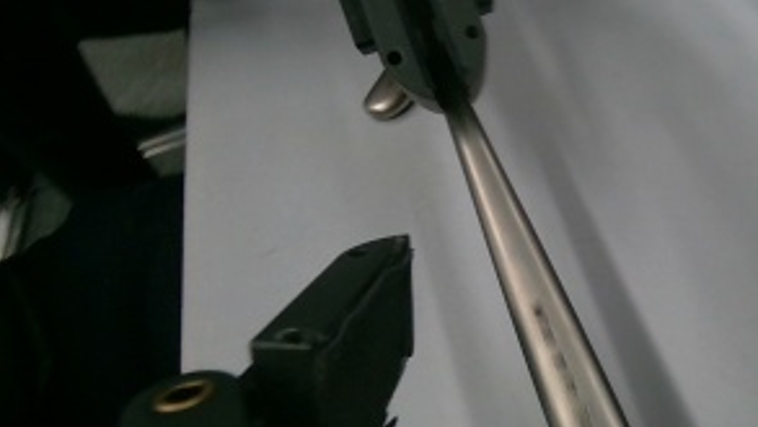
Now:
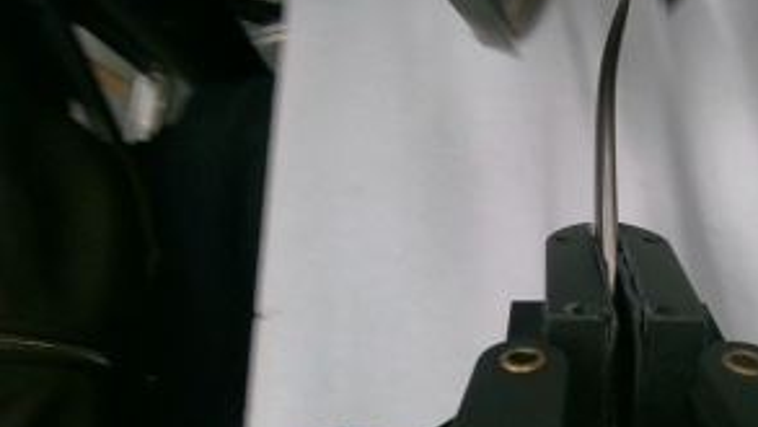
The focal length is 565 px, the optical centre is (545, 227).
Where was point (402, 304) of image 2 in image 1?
hidden
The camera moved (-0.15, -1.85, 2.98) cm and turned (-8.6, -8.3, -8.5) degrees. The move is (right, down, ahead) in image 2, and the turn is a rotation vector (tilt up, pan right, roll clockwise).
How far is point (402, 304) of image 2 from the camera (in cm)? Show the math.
In image 1: hidden, so can't triangulate
Depth by eye: about 15.0 cm
